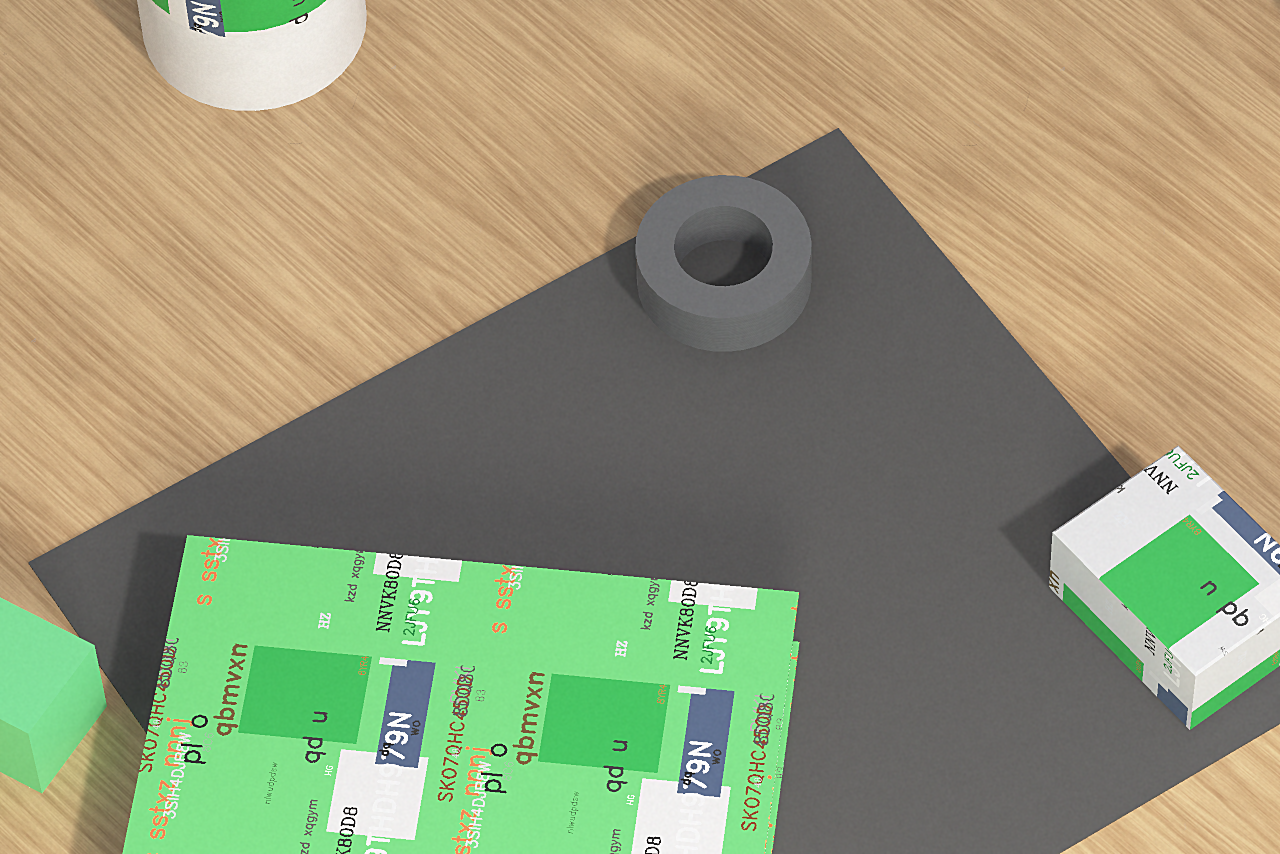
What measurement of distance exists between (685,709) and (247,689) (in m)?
0.134

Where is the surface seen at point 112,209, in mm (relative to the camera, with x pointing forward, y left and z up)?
(1857, 174, 72)

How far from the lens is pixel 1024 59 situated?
1.881 m

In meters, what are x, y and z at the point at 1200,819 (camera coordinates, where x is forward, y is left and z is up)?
(1.717, -0.171, -0.120)

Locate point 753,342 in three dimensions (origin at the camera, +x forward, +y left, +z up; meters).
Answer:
(1.815, -0.037, 0.027)

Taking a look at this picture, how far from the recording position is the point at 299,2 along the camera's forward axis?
183.9cm

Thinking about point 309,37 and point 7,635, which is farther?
point 309,37

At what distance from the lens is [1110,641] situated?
1.746 m

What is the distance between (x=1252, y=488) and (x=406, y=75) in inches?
12.67

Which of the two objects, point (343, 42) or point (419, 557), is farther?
point (343, 42)

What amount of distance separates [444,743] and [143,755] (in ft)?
0.300

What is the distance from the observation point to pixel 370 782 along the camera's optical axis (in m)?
1.696

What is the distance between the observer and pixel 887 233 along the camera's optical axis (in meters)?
1.842

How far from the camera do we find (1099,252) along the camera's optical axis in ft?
6.025

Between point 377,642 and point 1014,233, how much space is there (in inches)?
10.57

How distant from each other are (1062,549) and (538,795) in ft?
0.600

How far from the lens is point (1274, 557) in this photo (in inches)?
68.04

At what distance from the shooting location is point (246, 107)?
187.7 centimetres

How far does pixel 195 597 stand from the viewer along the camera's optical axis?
1.734m

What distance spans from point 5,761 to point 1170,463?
1.222 feet
